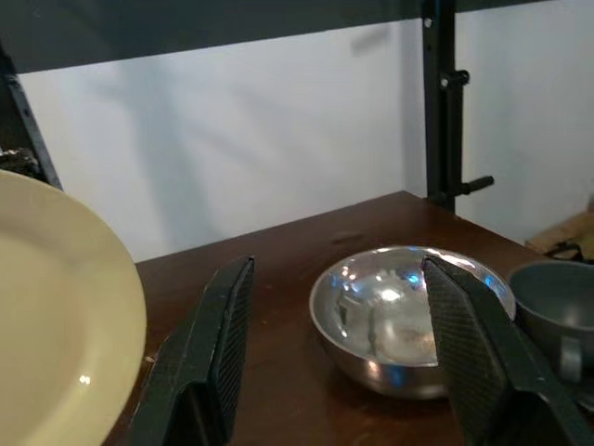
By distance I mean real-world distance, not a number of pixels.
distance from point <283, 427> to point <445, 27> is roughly 72 cm
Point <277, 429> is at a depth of 29 cm.
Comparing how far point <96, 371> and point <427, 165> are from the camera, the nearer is point <96, 371>.
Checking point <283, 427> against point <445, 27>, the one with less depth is point <283, 427>.
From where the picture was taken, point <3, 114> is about 55 cm away.
